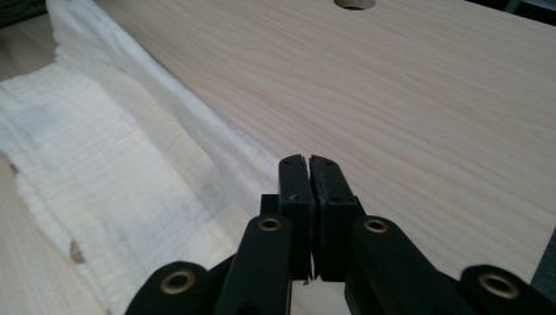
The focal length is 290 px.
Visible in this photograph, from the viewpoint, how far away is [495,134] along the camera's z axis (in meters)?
0.20

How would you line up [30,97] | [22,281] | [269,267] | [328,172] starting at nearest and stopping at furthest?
[269,267]
[328,172]
[22,281]
[30,97]

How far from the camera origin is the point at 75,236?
16.6cm

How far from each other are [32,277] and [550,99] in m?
0.36

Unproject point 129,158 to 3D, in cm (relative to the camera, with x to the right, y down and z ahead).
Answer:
(-10.4, 0.0, 20.0)

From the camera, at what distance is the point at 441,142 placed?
19.7 cm

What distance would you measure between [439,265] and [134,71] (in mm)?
262

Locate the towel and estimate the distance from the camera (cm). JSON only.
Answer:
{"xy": [99, 163], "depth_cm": 19.8}

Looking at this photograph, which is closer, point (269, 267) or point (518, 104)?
point (269, 267)

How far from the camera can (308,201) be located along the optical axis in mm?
77

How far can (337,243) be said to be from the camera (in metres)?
0.08

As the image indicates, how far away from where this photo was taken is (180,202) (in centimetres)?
17.7

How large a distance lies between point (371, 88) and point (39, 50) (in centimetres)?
33.0

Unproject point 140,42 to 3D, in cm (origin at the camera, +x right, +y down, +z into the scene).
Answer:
(-13.9, -11.8, 28.9)

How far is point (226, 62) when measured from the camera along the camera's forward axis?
0.26 m

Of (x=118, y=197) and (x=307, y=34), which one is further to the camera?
(x=307, y=34)

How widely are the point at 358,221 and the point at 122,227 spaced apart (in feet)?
0.49

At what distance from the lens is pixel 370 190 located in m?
0.18
